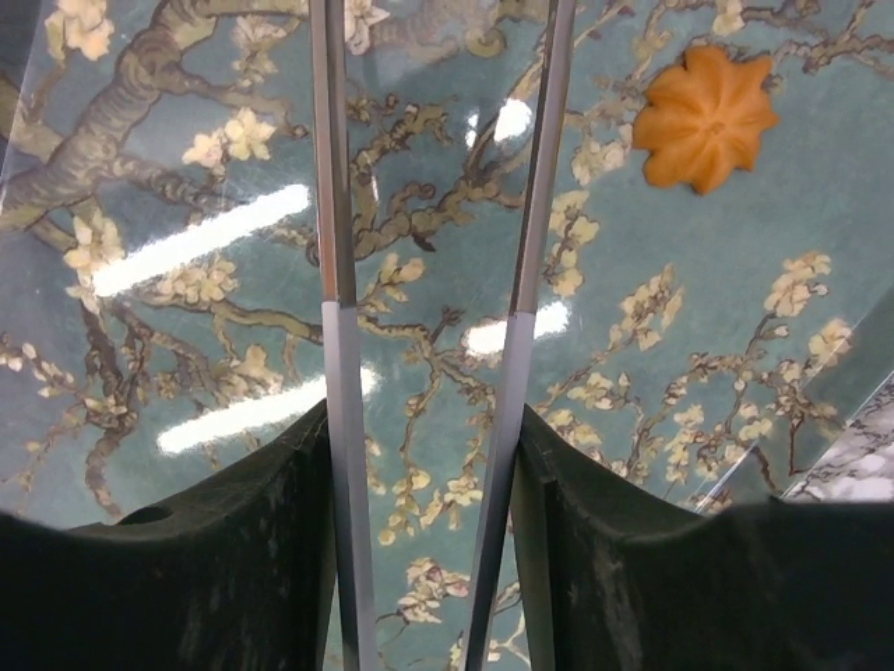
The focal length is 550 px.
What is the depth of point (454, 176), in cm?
17.4
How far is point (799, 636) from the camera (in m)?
0.03
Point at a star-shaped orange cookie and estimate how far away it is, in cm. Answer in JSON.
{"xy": [706, 119], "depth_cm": 16.7}
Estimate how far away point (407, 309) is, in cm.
19.0
